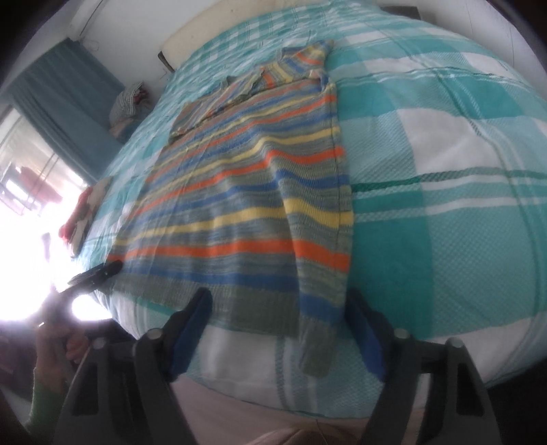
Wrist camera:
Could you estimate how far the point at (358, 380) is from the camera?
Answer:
About 0.081 meters
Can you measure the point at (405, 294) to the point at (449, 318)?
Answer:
About 0.029 meters
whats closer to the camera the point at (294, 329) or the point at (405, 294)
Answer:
The point at (405, 294)
